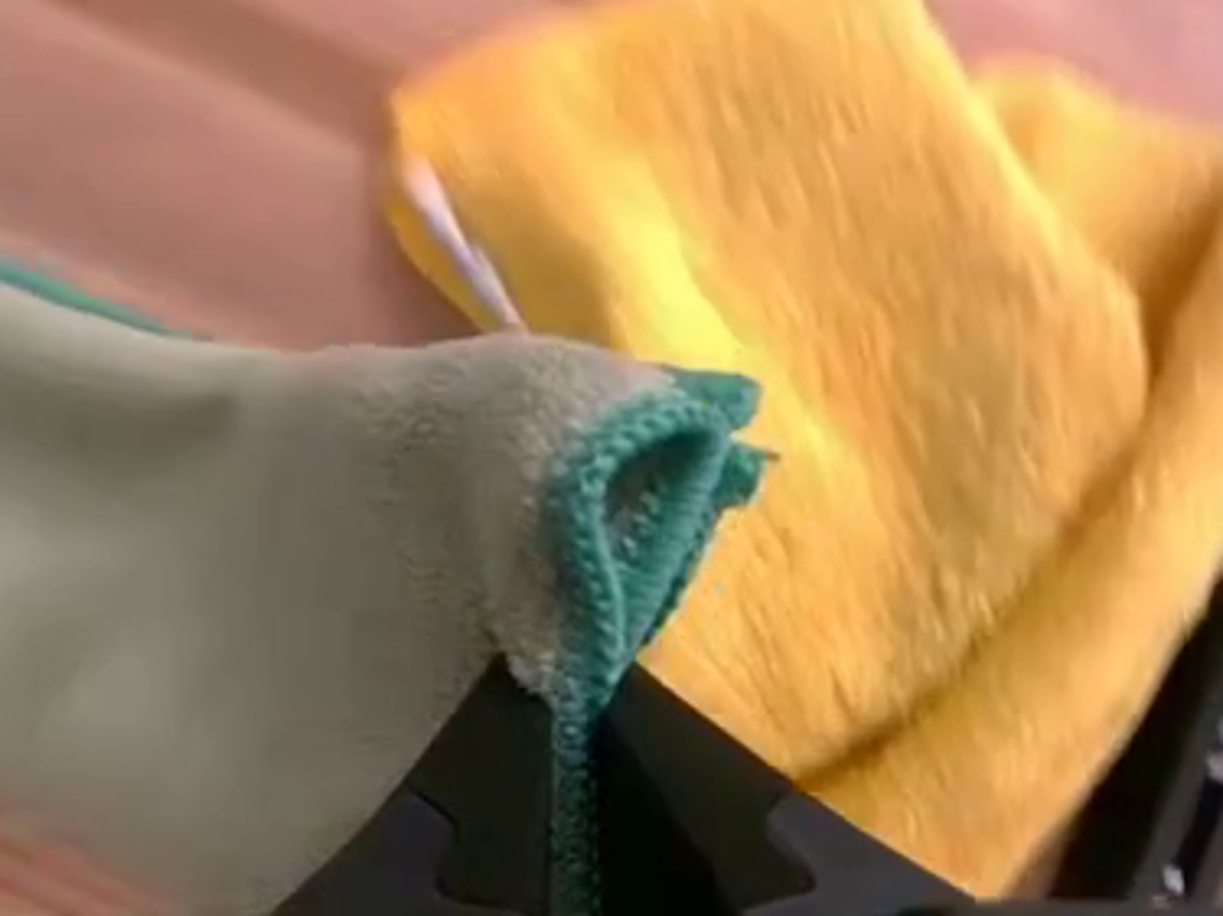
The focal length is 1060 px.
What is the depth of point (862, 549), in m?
0.202
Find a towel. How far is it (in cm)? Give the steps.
Location: (725, 187)
Endpoints: (418, 78), (1222, 569)
Apparent size = sqrt((1222 - 418)^2 + (569 - 78)^2) = 942 px
Actual size ≈ 18.2 cm
Depth = focal length * actual size / apparent size = 1060 * 18.2 / 942 = 20.5 cm
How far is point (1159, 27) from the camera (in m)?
0.233
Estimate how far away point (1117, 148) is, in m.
0.211
